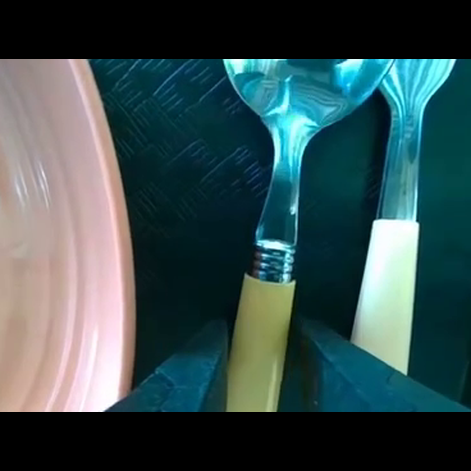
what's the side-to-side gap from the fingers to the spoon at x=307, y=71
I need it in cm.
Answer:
0.8 centimeters to the right
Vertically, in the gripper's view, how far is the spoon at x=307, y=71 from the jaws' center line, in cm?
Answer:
6.4 centimeters up
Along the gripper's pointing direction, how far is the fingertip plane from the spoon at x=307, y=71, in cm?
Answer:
0.8 centimeters
